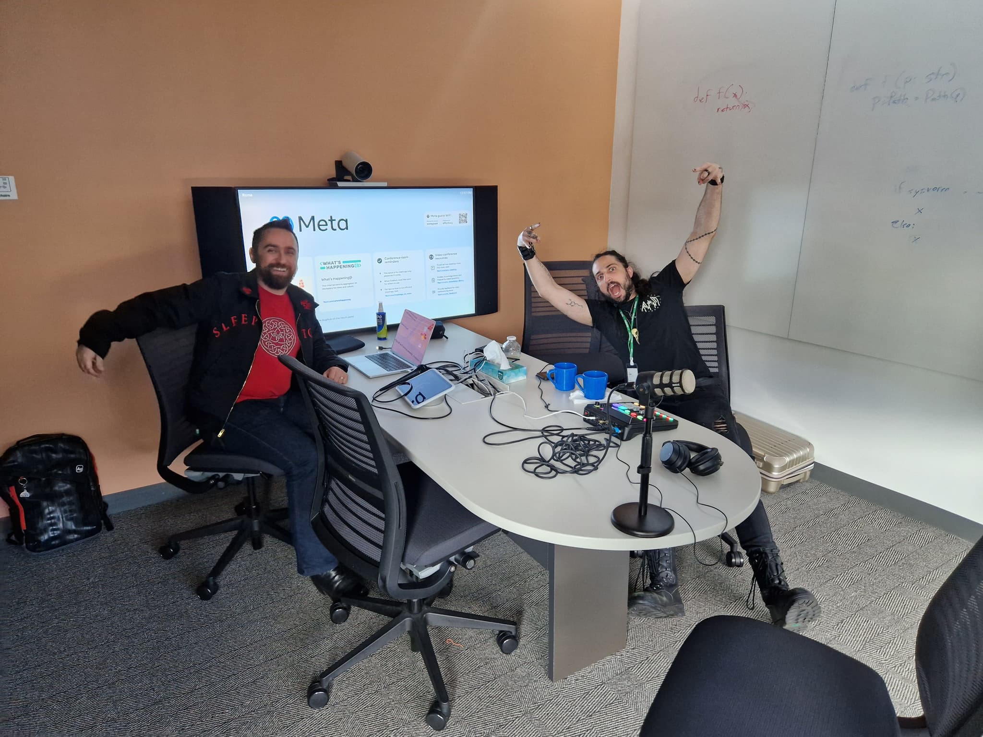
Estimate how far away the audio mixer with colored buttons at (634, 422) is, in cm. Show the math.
Edge pixels: (585, 420), (678, 421)
Actual size across the view ~ 28.4 cm
Apparent size = sqrt((678 - 585)**2 + (421 - 420)**2) = 93 px
Focal length ~ 600 px
Depth = focal length * actual size / apparent size = 600 * 28.4 / 93 = 183.2 cm
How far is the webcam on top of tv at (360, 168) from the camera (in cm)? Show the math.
Edge pixels: (328, 182), (386, 182)
Actual size across the view ~ 28.7 cm
Apparent size = 386 - 328 = 58 px
Depth = focal length * actual size / apparent size = 600 * 28.7 / 58 = 296.9 cm
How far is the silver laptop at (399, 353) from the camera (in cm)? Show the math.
Edge pixels: (365, 376), (432, 320)
Actual size across the view ~ 35.6 cm
Apparent size = sqrt((432 - 365)**2 + (376 - 320)**2) = 87 px
Depth = focal length * actual size / apparent size = 600 * 35.6 / 87 = 245.5 cm
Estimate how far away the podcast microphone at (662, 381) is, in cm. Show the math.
Edge pixels: (636, 385), (696, 381)
Actual size across the view ~ 14.3 cm
Apparent size = sqrt((696 - 636)**2 + (385 - 381)**2) = 60 px
Depth = focal length * actual size / apparent size = 600 * 14.3 / 60 = 143.0 cm
